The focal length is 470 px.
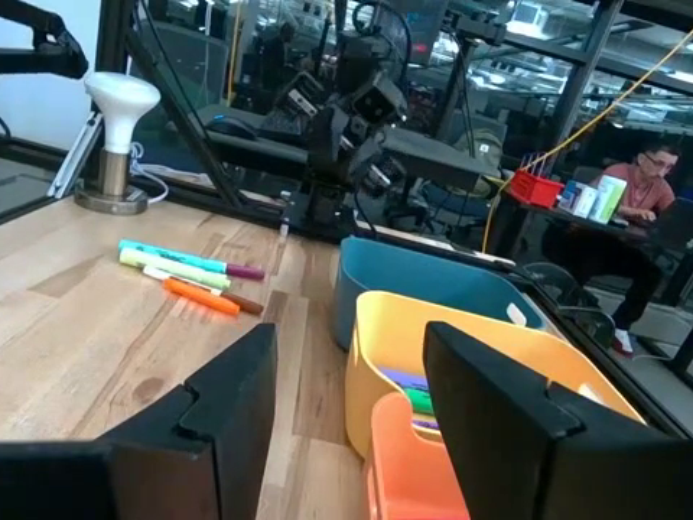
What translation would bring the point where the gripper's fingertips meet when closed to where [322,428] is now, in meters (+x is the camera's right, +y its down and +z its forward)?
(-0.019, 0.107, 0.241)

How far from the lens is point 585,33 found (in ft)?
10.417

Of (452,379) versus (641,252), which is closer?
(452,379)

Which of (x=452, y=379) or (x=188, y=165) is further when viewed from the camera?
(x=188, y=165)

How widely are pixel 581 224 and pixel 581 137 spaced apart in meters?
1.548

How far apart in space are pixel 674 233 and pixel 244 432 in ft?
8.560

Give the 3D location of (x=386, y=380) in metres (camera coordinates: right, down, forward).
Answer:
(0.024, 0.074, 0.290)

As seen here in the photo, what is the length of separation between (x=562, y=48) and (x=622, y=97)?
58.0 centimetres

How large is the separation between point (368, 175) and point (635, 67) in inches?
136.97

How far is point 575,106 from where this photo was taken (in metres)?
3.207

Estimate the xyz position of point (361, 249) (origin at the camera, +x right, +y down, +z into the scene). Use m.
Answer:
(0.015, -0.011, 0.505)

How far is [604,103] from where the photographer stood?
3368mm

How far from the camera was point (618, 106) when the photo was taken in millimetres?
3389

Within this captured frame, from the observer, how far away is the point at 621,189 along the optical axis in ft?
7.066

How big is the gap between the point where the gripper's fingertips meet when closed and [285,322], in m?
0.379

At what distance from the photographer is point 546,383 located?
0.250 feet

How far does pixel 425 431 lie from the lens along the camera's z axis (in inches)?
11.54

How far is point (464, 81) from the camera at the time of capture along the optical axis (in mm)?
1664

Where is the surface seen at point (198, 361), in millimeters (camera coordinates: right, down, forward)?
(-123, 84, 379)

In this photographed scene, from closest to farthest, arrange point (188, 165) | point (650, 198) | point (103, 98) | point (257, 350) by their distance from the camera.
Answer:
point (257, 350) < point (103, 98) < point (188, 165) < point (650, 198)

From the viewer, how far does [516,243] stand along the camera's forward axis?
2546 mm

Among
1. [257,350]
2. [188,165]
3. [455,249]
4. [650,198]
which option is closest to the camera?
[257,350]

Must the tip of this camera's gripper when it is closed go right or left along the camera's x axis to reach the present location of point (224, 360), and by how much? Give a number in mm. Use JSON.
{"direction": "left", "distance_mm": 23}

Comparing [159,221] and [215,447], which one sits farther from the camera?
[159,221]

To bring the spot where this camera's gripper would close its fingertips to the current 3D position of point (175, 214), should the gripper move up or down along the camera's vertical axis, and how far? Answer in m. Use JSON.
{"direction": "up", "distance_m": 0.087}

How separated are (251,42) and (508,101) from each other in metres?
1.775

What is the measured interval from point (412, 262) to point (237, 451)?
0.463 m
